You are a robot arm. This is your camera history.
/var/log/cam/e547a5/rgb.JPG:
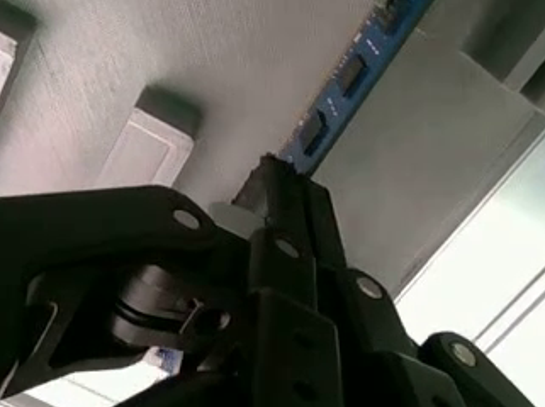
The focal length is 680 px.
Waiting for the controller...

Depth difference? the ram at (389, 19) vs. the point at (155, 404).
approximately 67 millimetres

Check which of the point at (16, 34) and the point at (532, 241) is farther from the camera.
the point at (532, 241)

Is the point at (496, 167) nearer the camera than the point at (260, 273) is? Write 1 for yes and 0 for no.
0

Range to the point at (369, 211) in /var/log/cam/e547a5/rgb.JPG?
approximately 191 millimetres

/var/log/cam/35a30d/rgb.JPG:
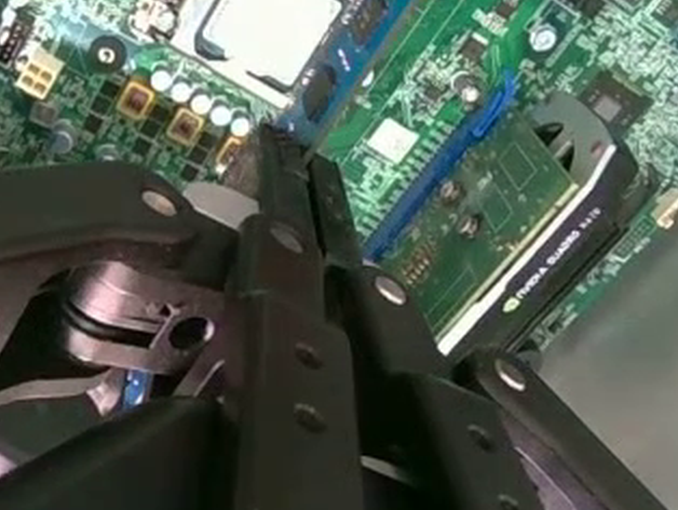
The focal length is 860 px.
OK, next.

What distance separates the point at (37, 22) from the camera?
approximately 257 millimetres

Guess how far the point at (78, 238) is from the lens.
approximately 99 millimetres

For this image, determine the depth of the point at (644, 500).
approximately 113 millimetres

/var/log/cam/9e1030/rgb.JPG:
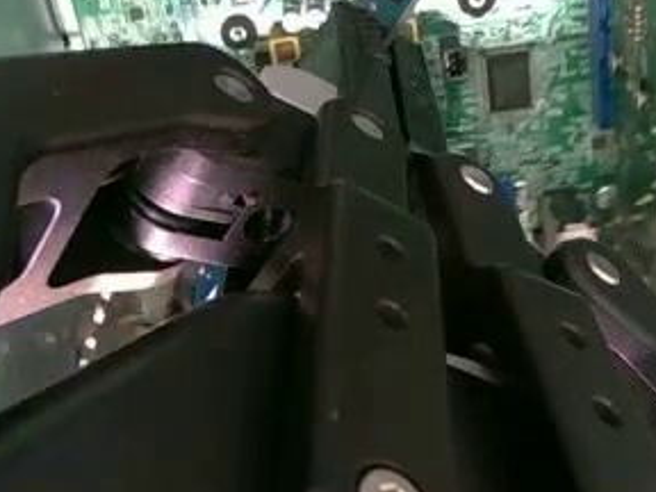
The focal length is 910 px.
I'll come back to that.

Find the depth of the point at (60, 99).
approximately 96 millimetres

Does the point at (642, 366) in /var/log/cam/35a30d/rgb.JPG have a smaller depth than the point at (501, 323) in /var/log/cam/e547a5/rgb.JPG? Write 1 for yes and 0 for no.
0

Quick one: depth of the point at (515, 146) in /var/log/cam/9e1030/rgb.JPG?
approximately 303 millimetres

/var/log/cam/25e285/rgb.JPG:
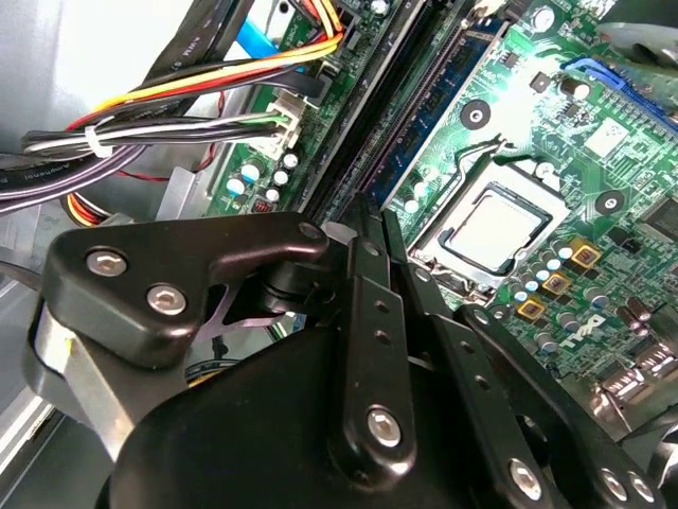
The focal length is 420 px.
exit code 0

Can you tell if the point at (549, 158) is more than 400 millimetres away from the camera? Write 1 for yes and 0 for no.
0

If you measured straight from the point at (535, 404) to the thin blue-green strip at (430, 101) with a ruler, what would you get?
approximately 115 millimetres

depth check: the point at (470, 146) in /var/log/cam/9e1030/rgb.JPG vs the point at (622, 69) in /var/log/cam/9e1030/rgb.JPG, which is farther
the point at (470, 146) in /var/log/cam/9e1030/rgb.JPG

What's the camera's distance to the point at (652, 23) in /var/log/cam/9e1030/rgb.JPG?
approximately 225 millimetres

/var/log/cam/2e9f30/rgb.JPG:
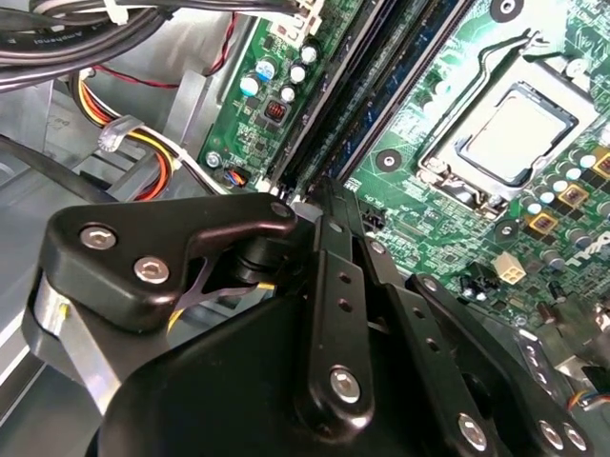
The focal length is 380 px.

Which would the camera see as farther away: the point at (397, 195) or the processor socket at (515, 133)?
the point at (397, 195)

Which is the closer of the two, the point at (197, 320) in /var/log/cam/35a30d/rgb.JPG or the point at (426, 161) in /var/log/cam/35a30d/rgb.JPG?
the point at (197, 320) in /var/log/cam/35a30d/rgb.JPG

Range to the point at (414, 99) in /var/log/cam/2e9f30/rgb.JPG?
approximately 164 millimetres

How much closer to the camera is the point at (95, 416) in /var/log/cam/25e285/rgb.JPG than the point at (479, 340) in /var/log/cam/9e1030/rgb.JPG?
35 millimetres

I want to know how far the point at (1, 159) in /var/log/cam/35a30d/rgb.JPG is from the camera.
approximately 278 millimetres

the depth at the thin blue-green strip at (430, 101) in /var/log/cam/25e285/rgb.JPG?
approximately 163 millimetres

